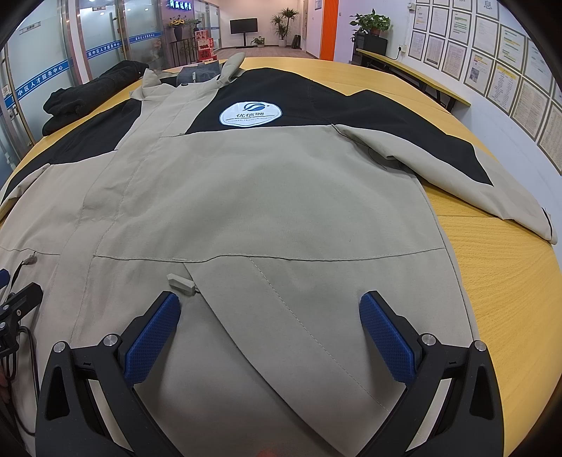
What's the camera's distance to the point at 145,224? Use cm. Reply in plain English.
From the lens, the point at 145,224 is about 14 centimeters away.
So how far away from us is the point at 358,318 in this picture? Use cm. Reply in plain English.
The point at 358,318 lies at roughly 10 centimeters from the camera.
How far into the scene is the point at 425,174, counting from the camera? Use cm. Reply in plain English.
From the viewpoint of this photo, the point at 425,174 is 17 centimeters away.
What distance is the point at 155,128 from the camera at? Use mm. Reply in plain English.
The point at 155,128 has a depth from the camera of 233 millimeters.
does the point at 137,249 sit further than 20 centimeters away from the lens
no
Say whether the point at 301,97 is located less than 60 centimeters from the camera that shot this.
yes
